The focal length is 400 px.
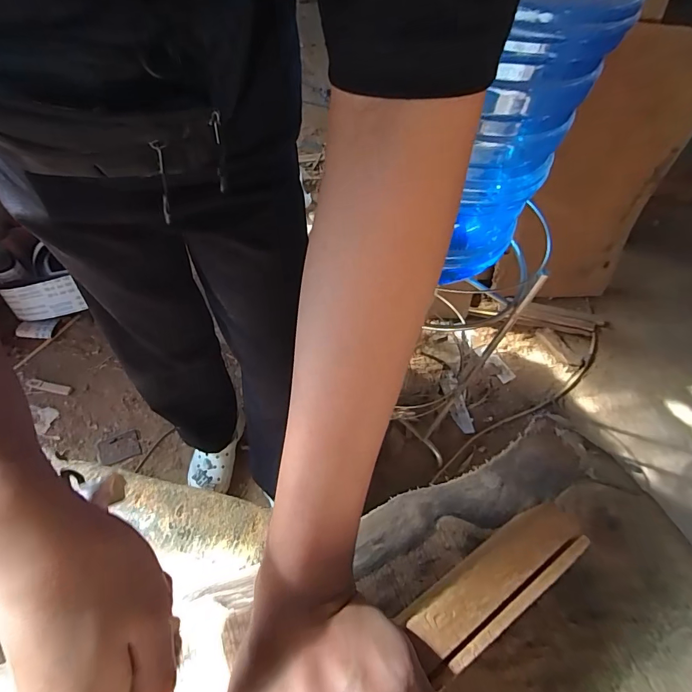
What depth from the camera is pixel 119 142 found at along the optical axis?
240 mm

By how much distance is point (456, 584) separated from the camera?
0.21 meters

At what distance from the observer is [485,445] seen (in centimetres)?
107.7

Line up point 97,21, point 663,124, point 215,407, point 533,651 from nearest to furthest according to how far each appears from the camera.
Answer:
point 97,21
point 533,651
point 215,407
point 663,124

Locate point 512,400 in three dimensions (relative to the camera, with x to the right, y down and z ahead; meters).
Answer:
(0.454, 0.149, 1.164)

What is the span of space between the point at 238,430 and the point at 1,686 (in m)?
0.76

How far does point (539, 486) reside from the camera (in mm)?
299

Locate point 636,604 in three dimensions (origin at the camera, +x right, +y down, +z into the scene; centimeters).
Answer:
(17.2, 15.5, 26.1)

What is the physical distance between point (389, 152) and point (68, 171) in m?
0.26

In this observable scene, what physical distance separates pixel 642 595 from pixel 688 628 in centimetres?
2.6

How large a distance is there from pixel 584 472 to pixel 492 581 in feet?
0.44

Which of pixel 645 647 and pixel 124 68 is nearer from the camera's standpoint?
pixel 124 68

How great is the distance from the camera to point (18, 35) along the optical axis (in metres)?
0.20

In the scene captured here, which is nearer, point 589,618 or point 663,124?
point 589,618

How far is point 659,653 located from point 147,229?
502 mm

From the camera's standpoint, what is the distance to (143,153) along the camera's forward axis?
0.841 ft

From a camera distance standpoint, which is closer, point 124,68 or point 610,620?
point 124,68

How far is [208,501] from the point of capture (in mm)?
291

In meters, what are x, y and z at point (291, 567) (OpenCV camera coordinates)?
(-0.026, 0.101, 0.184)

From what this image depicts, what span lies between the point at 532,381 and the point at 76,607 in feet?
4.07

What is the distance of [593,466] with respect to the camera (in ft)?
1.00

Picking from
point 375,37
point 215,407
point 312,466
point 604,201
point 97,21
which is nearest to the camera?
point 375,37

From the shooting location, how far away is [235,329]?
497 millimetres
